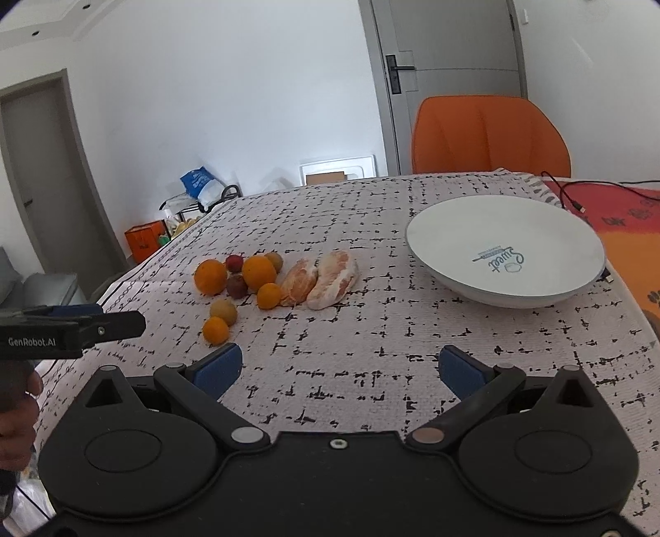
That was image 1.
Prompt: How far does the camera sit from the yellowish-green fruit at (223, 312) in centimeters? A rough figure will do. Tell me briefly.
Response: Roughly 28 centimetres.

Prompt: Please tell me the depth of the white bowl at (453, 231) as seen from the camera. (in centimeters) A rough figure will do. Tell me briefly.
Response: Roughly 33 centimetres.

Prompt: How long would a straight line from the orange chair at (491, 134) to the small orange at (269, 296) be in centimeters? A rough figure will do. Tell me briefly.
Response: Straight line: 79 centimetres.

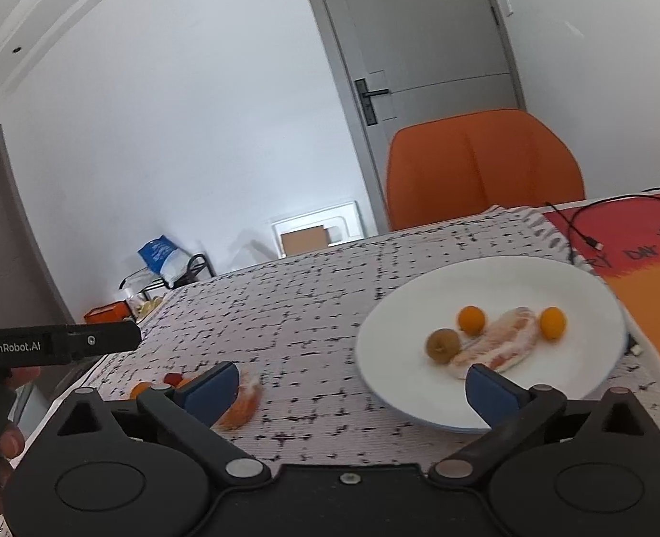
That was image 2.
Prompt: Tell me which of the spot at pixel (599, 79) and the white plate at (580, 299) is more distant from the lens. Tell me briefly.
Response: My answer is the spot at pixel (599, 79).

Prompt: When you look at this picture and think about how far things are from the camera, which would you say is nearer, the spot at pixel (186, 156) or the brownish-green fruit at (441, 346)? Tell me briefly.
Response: The brownish-green fruit at (441, 346) is closer.

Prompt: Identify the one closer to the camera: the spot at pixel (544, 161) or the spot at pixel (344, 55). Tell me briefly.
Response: The spot at pixel (544, 161).

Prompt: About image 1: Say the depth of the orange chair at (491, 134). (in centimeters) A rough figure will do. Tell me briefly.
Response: 74 centimetres or so.

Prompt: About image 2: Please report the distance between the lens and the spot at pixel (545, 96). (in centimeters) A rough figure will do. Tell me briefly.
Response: Roughly 118 centimetres.

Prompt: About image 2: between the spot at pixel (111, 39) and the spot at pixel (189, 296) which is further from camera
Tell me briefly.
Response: The spot at pixel (111, 39) lies farther out.

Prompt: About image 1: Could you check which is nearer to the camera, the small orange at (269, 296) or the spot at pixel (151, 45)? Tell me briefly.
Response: The small orange at (269, 296).

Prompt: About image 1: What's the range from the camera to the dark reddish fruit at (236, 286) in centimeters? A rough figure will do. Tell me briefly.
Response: Close to 32 centimetres.

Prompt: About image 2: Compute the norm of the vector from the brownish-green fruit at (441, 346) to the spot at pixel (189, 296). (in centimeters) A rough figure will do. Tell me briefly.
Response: I get 50 centimetres.

